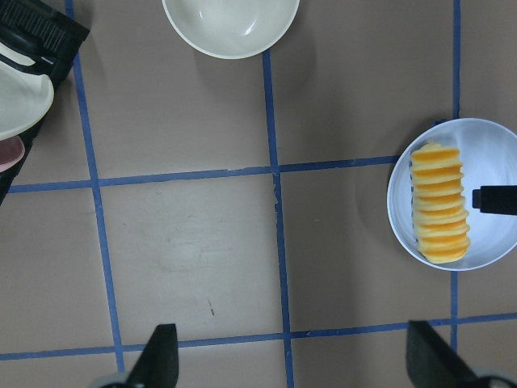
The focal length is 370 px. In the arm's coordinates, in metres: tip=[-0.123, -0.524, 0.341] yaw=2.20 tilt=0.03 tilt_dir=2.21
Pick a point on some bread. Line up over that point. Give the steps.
Bread: pixel (440, 225)
Going straight down, the gripper lands at: (265, 209)
Offset right in the image ≈ 0.216 m
Offset up in the image ≈ -0.019 m
Image right, in the arm's axes = (cos(yaw), sin(yaw)) = (cos(2.20), sin(2.20)) = (-0.589, 0.808)
Image up, in the arm's axes = (-sin(yaw), cos(yaw)) = (-0.808, -0.589)
Move = offset right × image right + offset up × image up = 0.216 × (-0.589, 0.808) + (-0.019) × (-0.808, -0.589) = (-0.112, 0.186) m
Target = tip + move = (-0.123, -0.524) + (-0.112, 0.186) = (-0.235, -0.338) m
Distance to move = √((-0.112)² + 0.186²) = 0.217 m
Lined up before moving (within 0.02 m)? 0.217 ≥ 0.02, so no
